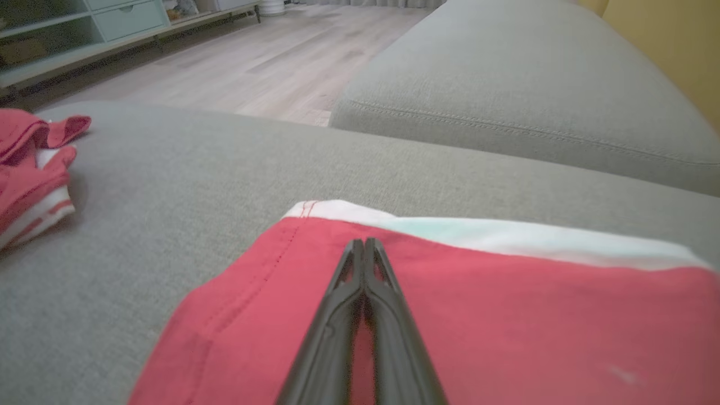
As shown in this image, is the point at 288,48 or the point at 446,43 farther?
the point at 288,48

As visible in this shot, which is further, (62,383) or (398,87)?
(398,87)

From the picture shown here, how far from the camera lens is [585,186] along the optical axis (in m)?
0.199

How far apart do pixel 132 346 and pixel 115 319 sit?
2.0 cm

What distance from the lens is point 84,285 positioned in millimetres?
139

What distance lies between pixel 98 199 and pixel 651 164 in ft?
1.821

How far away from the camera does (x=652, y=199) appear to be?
18.9 cm

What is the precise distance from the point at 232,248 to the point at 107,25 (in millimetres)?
2188

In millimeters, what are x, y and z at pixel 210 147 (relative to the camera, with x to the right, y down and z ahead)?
(-133, -69, 243)

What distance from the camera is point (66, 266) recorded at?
0.148 m

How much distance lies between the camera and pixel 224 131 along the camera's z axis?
272 mm

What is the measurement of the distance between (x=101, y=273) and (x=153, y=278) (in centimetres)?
3.3

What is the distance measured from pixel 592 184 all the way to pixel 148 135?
1.285 ft

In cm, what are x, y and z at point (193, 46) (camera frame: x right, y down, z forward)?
(-121.2, -129.4, 195.7)

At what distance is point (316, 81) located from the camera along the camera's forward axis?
138.9 cm

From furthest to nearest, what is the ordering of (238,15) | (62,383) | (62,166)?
(238,15) > (62,166) > (62,383)

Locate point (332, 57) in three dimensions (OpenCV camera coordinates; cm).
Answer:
(-17.0, -102.7, 167.5)

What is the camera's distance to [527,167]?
220mm

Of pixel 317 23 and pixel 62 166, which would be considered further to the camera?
pixel 317 23

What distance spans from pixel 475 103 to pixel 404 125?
0.099 metres

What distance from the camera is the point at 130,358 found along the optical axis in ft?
0.370

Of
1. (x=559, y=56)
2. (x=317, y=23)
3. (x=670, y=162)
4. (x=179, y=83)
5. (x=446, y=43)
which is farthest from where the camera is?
(x=317, y=23)

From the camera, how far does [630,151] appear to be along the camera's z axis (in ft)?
1.062
